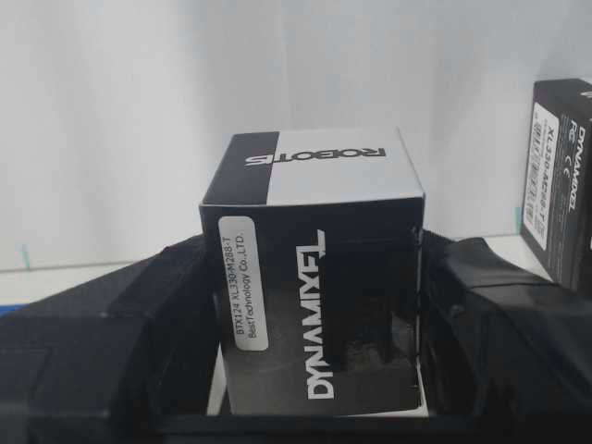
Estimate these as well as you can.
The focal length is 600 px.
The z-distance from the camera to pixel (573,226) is 17.3 cm.
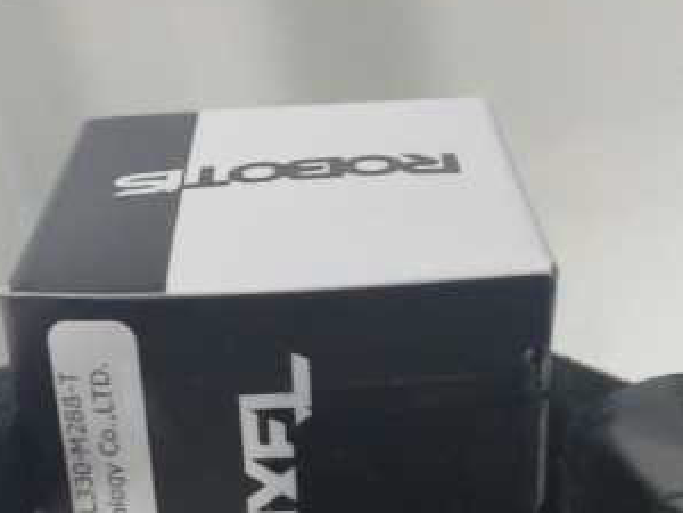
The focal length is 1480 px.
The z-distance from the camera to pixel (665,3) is 32.4 cm.
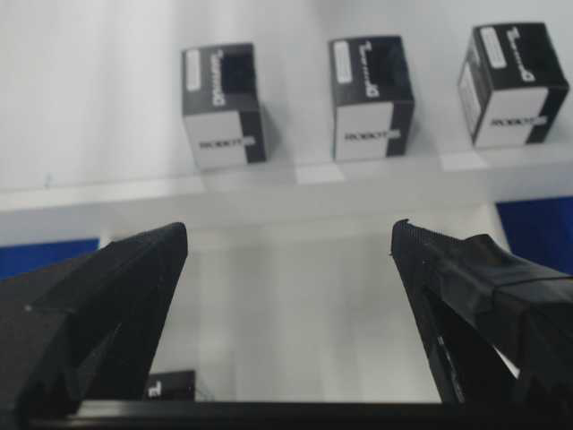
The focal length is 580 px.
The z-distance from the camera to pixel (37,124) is 42.5 cm.
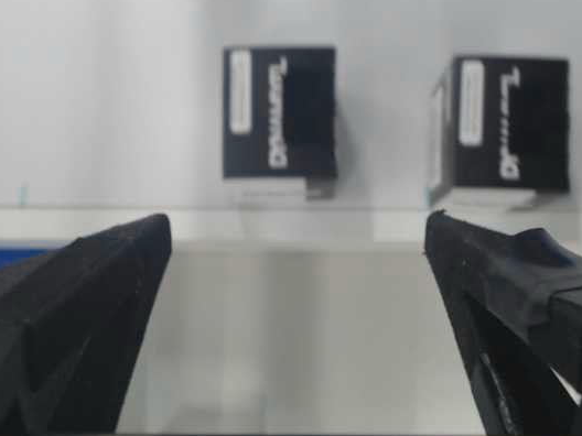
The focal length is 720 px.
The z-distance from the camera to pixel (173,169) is 34.8 cm.
